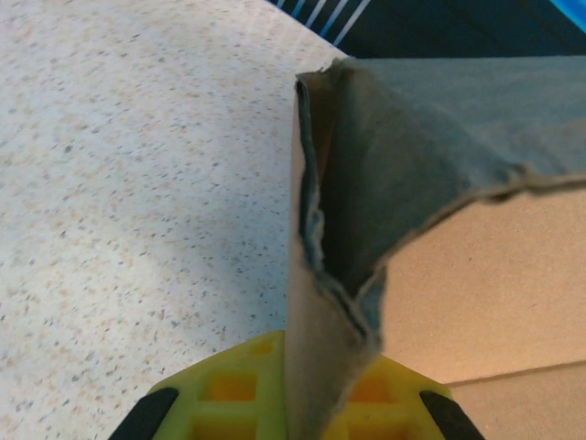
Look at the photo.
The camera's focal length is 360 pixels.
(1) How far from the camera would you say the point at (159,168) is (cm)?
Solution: 24.8 centimetres
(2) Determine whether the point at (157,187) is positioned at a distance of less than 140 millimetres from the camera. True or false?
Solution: false
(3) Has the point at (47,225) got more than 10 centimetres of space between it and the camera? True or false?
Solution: true
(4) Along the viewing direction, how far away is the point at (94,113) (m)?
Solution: 0.241 metres
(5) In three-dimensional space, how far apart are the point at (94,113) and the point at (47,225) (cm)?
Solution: 8.4 centimetres
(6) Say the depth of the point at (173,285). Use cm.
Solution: 22.5 centimetres
